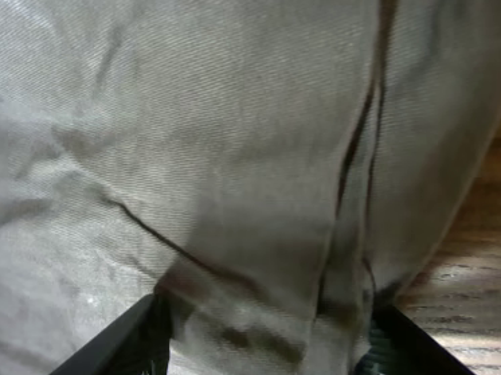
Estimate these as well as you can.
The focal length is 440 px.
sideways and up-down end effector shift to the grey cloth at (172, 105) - Left 0.7 inches; up 1.8 inches
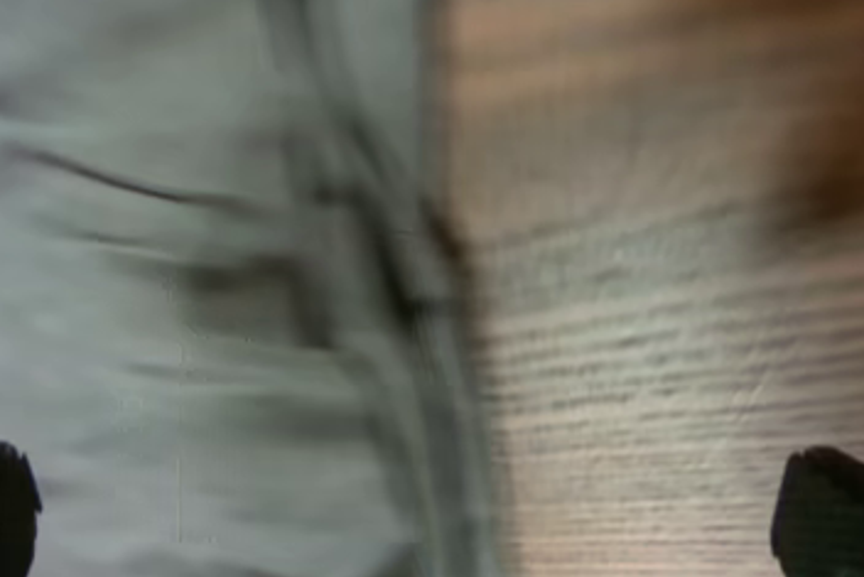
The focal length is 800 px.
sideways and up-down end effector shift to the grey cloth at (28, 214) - Left 3.0 inches; up 0.1 inches
